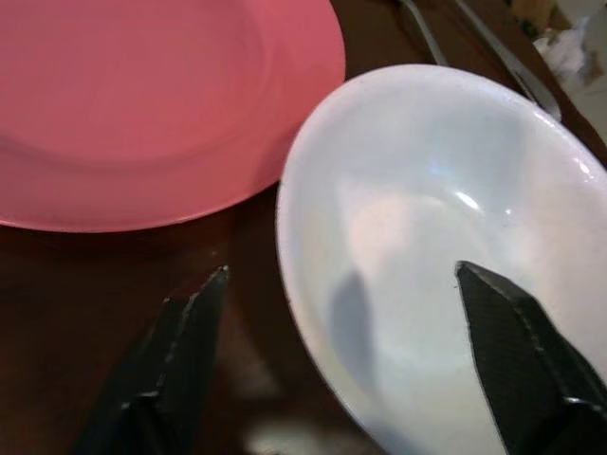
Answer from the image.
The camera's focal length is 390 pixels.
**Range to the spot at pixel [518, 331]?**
Roughly 7.9 cm.

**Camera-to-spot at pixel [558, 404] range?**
Roughly 6.6 cm.

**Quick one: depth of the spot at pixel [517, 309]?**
Roughly 8.1 cm.

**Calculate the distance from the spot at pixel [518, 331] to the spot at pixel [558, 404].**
Roughly 1.5 cm.

